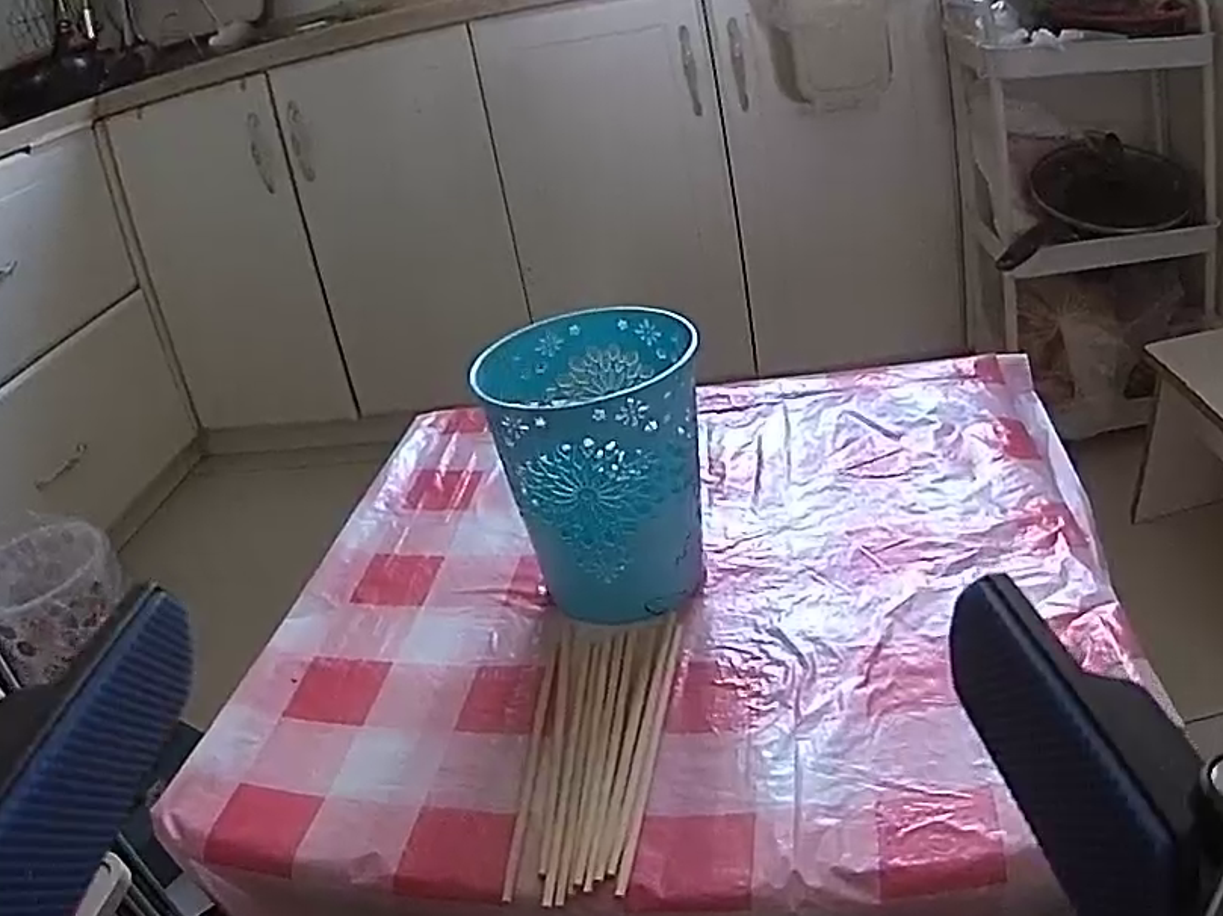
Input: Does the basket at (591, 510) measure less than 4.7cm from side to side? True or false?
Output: false
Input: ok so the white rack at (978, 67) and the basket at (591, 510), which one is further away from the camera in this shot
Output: the white rack
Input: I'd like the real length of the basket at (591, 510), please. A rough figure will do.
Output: 19cm
